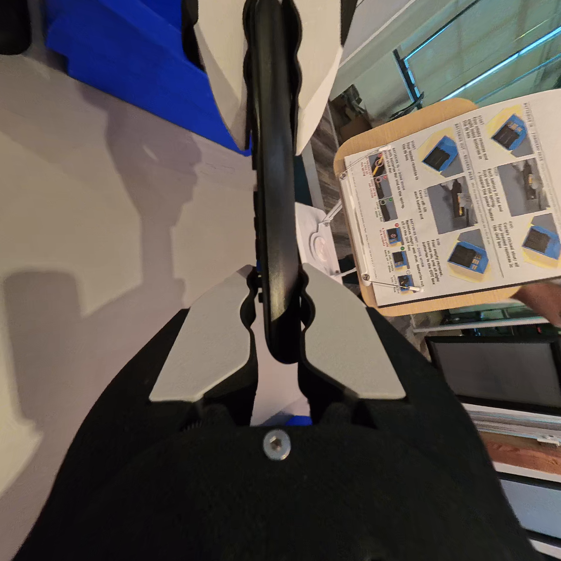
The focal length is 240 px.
### Distance of pixel (325,204) from the lens (cm)?
Around 232.4 centimeters

### What depth would a depth sensor at the camera report for pixel (71,422) (cm)?
Around 20.9 centimeters

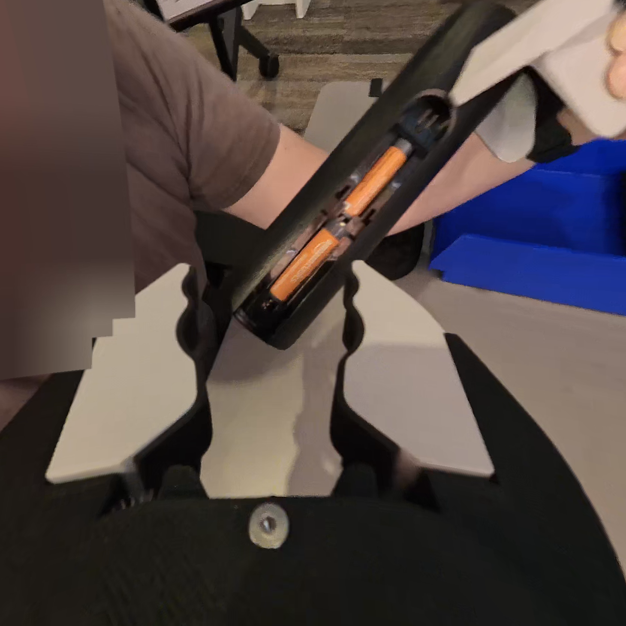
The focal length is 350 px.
### Distance of pixel (419,30) from the lens (cm)?
Around 183.7 centimeters

### What depth would a depth sensor at the camera report for pixel (264,319) (cm)?
Around 14.9 centimeters

